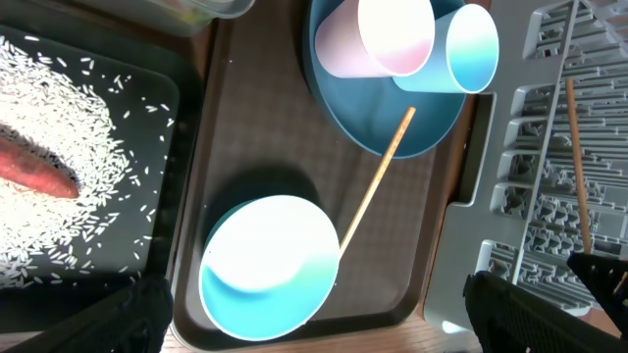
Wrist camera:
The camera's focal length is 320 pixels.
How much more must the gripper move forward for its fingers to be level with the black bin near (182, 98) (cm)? 17.4 centimeters
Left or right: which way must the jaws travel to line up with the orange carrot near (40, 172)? Left
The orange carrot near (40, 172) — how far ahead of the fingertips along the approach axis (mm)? 105 millimeters
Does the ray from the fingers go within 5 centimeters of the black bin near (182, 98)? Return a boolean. False
